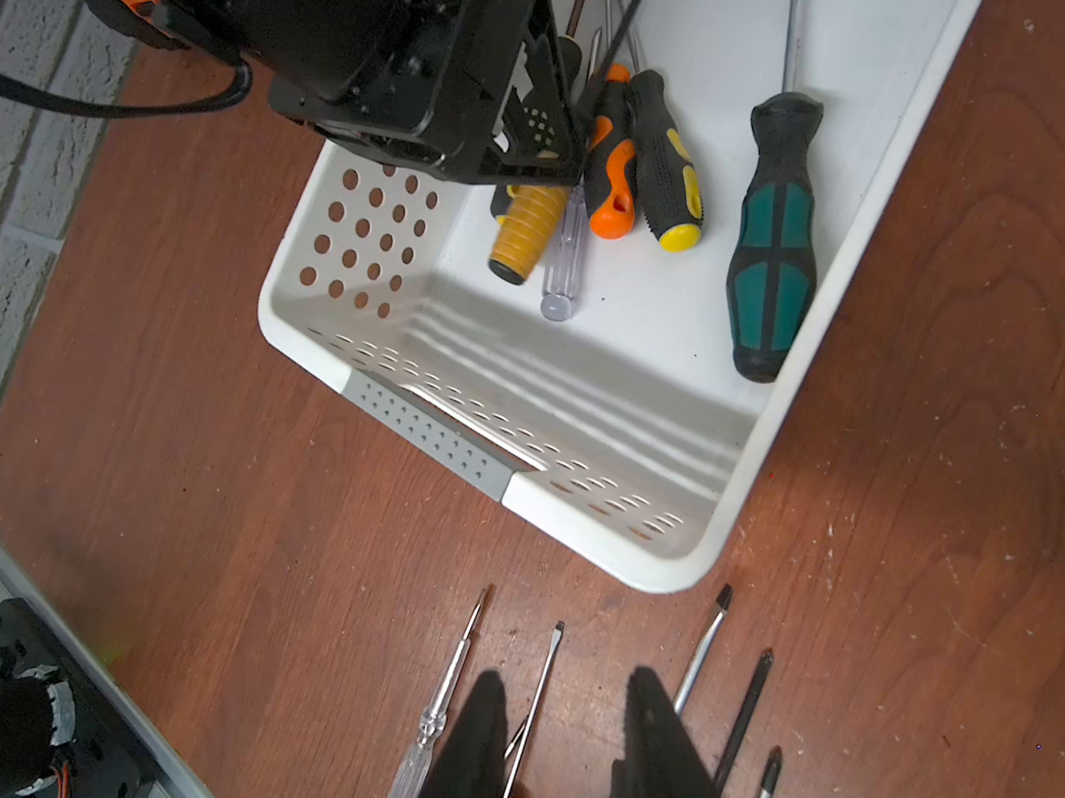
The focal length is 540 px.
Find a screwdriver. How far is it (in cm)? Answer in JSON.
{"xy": [667, 172], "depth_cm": 22.4}
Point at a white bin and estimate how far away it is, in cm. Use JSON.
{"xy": [598, 417], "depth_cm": 24.8}
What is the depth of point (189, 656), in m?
0.33
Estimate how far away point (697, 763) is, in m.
0.07
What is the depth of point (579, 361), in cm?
25.6
